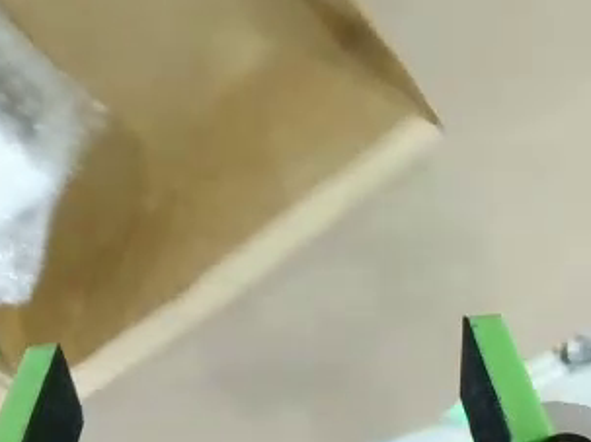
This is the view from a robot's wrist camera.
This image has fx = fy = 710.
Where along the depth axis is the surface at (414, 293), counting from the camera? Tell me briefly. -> About 0.384 m.
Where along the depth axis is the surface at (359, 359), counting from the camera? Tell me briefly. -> About 0.407 m.
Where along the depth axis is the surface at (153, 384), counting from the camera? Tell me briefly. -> About 0.385 m.
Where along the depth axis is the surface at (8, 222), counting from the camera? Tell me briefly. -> About 0.213 m.
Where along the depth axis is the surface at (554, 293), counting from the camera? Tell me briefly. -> About 0.412 m.
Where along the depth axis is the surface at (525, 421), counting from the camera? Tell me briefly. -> About 0.106 m.
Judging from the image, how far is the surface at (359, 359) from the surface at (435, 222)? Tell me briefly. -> They're about 0.100 m apart.
